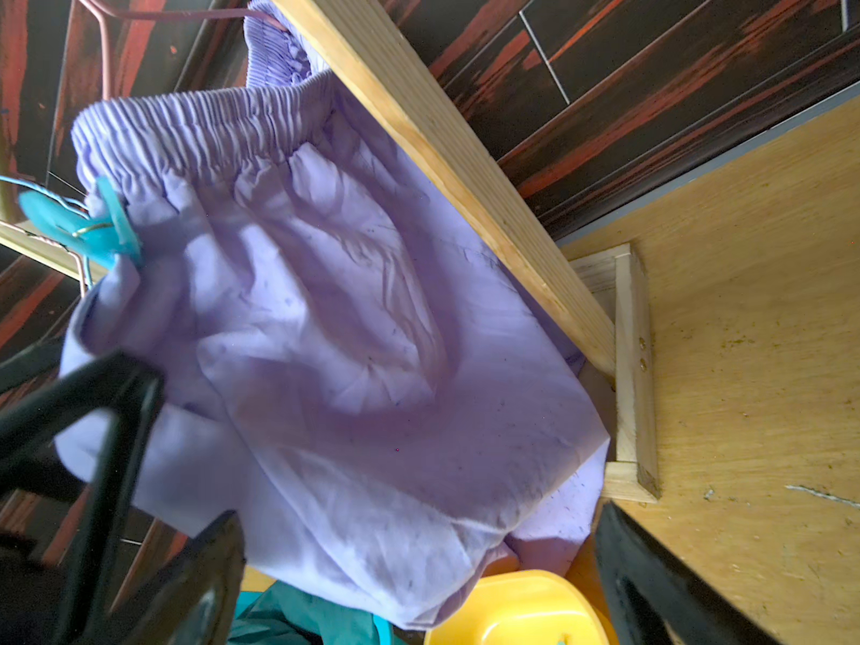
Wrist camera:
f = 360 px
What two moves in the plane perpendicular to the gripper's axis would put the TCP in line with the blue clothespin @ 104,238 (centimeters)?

12.6 cm left; 5.0 cm up

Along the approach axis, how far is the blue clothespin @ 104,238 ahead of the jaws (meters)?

Around 0.081 m

